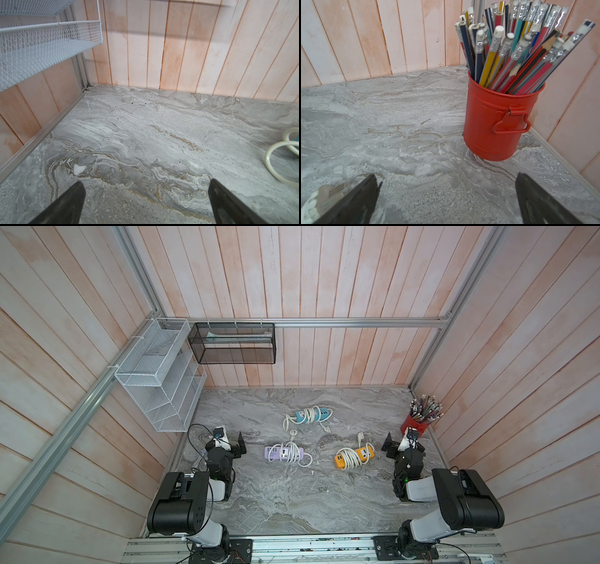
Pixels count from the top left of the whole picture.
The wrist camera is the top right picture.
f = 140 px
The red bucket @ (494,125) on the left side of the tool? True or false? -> False
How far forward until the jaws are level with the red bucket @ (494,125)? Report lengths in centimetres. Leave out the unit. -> 8.6
